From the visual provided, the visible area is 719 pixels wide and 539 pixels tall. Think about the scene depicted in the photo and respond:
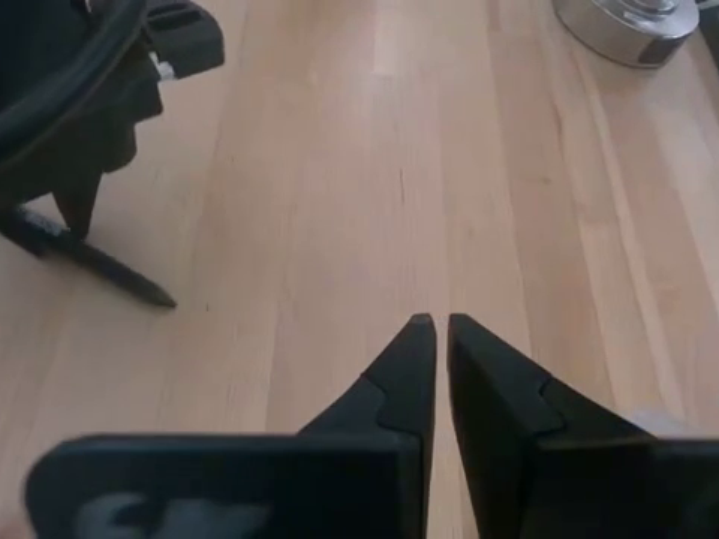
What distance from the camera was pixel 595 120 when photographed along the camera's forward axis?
365 millimetres

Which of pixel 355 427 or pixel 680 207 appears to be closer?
pixel 355 427

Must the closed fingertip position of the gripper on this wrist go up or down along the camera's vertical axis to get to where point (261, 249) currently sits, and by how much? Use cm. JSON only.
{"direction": "up", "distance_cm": 2.9}

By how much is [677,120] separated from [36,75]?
0.437 meters

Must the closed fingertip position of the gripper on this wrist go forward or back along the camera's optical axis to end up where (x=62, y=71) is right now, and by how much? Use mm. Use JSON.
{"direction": "forward", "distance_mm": 31}

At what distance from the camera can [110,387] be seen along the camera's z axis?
0.217 m

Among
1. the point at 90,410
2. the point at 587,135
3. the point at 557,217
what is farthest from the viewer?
the point at 587,135

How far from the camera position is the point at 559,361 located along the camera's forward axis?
0.263 m

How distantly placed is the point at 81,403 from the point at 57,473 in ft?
0.669

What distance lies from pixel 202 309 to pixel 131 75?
118 mm

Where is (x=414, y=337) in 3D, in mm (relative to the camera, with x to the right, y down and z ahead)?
(10, 13, 91)

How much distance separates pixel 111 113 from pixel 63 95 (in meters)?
0.025

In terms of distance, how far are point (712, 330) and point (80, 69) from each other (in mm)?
351

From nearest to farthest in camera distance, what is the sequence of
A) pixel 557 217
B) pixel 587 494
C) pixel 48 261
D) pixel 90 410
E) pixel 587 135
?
pixel 587 494, pixel 90 410, pixel 48 261, pixel 557 217, pixel 587 135

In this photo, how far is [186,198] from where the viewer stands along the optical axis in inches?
10.57

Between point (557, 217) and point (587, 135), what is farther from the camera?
point (587, 135)

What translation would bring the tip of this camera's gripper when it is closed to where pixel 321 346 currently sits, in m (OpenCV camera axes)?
(-0.037, 0.020, 0.135)

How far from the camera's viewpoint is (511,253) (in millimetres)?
292

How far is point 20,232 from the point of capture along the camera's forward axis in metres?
0.241

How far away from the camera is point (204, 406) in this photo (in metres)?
0.221

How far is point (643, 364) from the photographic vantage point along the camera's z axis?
0.893 ft

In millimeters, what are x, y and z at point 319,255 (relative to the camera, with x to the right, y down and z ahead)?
(-21, -8, 267)

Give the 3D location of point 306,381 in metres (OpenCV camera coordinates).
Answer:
(-0.025, 0.053, 0.234)

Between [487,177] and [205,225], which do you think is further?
[487,177]

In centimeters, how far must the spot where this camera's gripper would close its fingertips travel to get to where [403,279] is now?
16.2

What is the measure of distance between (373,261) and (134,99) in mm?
145

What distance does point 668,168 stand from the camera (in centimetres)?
35.6
